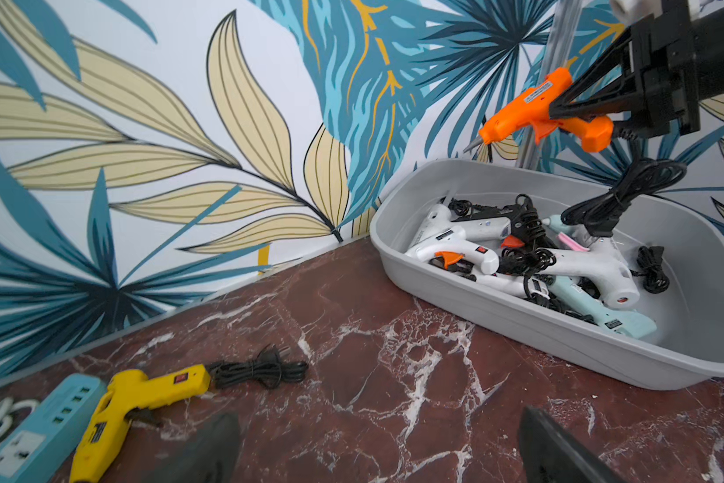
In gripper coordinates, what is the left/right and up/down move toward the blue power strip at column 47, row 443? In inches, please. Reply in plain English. The alignment correction needed for the blue power strip at column 47, row 443 in the gripper's own frame is 13 in left and 8 in down.
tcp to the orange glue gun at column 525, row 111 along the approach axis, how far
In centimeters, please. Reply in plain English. In the gripper's forward direction, the gap from the tips to the orange glue gun at column 525, row 111 measures 30 cm.
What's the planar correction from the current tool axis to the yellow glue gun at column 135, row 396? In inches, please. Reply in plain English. Aligning the claw with the yellow glue gun at column 135, row 396 in the end effector's frame takes 11 in left and 8 in down.
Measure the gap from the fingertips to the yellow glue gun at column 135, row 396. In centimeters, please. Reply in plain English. The Euclidean distance from the gripper fingertips to the yellow glue gun at column 135, row 396 is 39 cm.
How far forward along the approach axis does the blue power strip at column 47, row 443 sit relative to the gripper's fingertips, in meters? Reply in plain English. In the gripper's forward direction, the gap from the tips to the blue power strip at column 47, row 443 measures 0.12 m.
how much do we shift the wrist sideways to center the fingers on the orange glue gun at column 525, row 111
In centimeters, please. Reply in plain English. Measured sideways from the fingers, the position of the orange glue gun at column 525, row 111 is 16 cm right.
